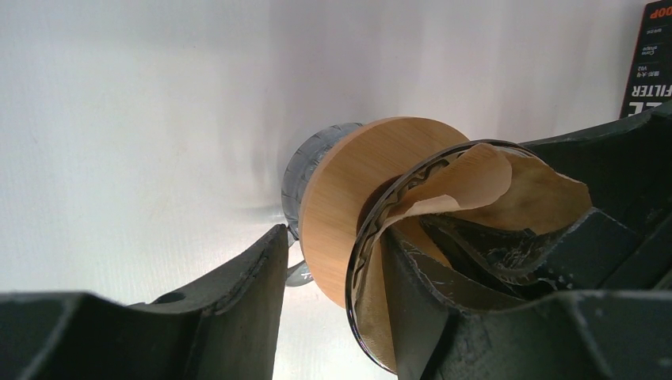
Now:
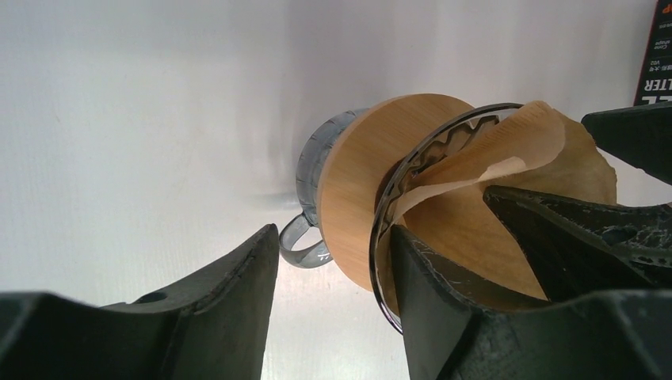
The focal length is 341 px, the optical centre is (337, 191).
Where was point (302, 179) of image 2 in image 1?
[287, 193]
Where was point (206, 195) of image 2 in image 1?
[191, 211]
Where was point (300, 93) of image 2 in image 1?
[285, 107]
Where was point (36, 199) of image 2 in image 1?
[14, 219]
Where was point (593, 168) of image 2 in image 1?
moved
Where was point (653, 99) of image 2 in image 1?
[640, 105]
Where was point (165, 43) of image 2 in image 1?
[144, 59]
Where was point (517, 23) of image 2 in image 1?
[504, 31]
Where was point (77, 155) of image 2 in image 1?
[56, 174]
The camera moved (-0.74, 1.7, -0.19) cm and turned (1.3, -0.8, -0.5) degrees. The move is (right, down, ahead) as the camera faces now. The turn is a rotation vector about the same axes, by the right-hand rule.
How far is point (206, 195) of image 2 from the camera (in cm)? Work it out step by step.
In image 1: (191, 211)
Lens distortion: small
With the camera's turn undone = (191, 211) rotated by (-1.3, 0.8, 0.5) degrees = (196, 217)
Parallax in y = 217 - 195 = 22 px
Pixels from centre = 217 - 191 = 26 px
Depth = (focal length * move down - pixels from centre * move ahead) / parallax = (341 * 1.7 - 26 * (-0.19)) / 22 = (579.7 - (-4.94)) / 22 = 584.64 / 22 = 26.6 cm
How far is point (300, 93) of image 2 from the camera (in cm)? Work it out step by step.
In image 1: (285, 107)
Lens distortion: small
With the camera's turn undone = (285, 107) rotated by (-1.3, 0.8, 0.5) degrees = (291, 115)
Parallax in y = 115 - 93 = 22 px
Pixels from centre = 115 - 191 = -76 px
Depth = (focal length * move down - pixels from centre * move ahead) / parallax = (341 * 1.7 - (-76) * (-0.19)) / 22 = (579.7 - 14.44) / 22 = 565.26 / 22 = 25.7 cm
